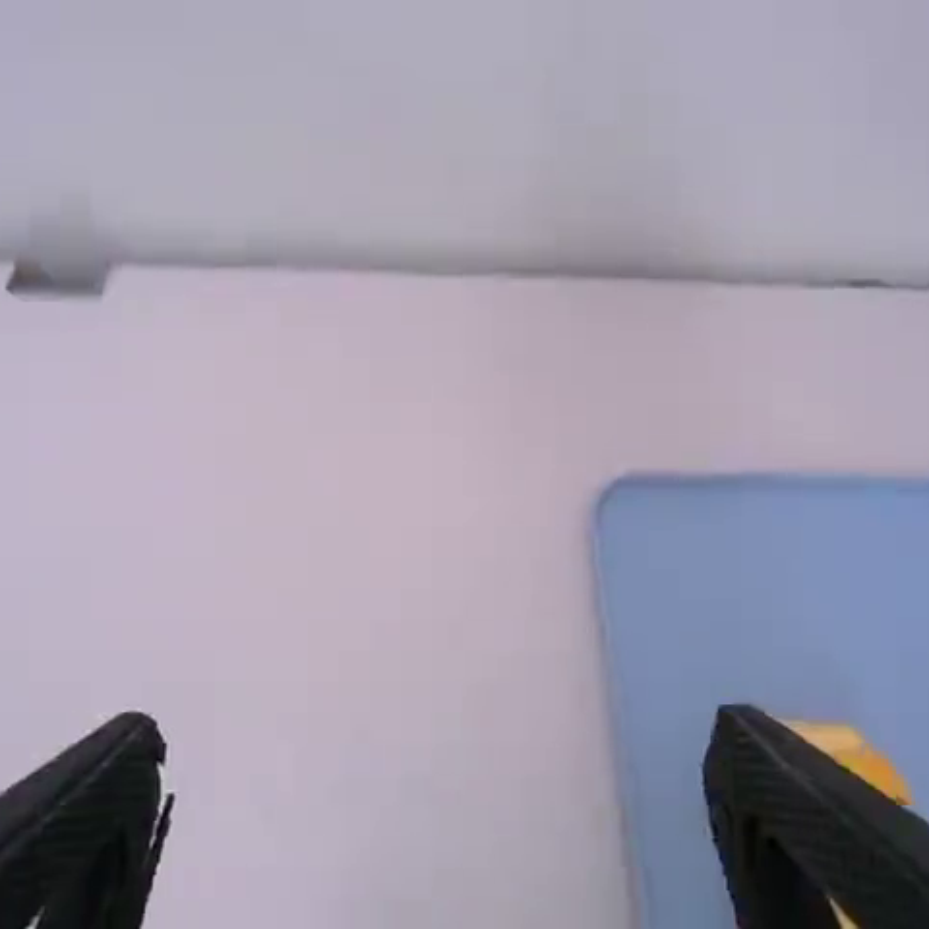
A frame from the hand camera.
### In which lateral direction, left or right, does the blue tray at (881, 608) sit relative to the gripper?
right

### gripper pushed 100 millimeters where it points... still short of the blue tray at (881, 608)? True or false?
True

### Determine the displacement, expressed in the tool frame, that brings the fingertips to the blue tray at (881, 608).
Right: 240 millimeters / down: 171 millimeters / forward: 265 millimeters

